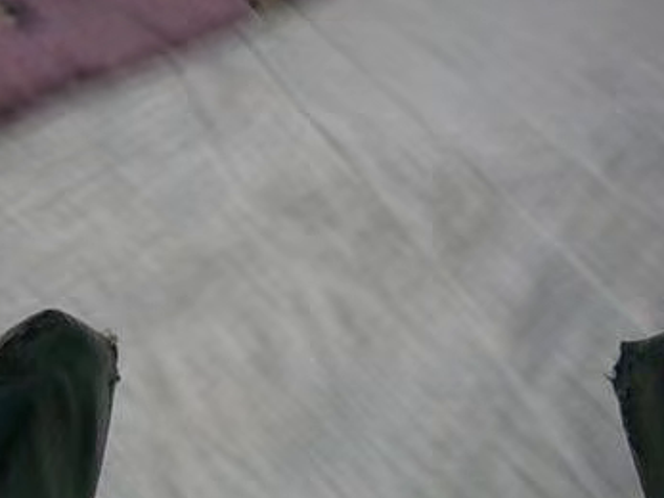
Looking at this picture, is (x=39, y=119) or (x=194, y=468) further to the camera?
(x=39, y=119)

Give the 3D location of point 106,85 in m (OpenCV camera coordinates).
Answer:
(-0.239, -0.171, 0.833)

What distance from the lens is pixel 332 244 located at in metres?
0.565

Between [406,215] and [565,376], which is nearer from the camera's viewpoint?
[565,376]

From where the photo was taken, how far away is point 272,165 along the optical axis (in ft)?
2.224

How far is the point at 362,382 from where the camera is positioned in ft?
1.430

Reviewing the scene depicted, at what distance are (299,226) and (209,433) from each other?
8.73 inches

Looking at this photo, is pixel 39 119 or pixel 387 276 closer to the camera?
pixel 387 276

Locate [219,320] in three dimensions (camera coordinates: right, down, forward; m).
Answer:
(-0.071, 0.045, 0.485)

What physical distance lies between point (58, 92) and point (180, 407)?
48.4 centimetres

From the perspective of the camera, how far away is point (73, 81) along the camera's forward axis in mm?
804

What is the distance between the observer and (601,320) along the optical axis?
0.492 meters

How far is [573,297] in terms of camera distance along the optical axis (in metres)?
0.512

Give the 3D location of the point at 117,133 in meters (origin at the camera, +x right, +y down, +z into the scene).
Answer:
(-0.203, -0.108, 0.745)

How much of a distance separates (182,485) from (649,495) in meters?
0.306

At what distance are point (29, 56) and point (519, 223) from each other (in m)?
0.559

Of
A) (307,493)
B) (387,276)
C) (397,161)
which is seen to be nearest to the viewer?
(307,493)

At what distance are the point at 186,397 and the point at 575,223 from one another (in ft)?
1.086

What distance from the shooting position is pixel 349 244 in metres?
0.565

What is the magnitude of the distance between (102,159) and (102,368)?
626 mm

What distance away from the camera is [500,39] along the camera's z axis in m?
0.968

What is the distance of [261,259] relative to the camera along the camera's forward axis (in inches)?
21.52

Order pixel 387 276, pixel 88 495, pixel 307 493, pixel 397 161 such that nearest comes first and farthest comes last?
pixel 88 495 → pixel 307 493 → pixel 387 276 → pixel 397 161
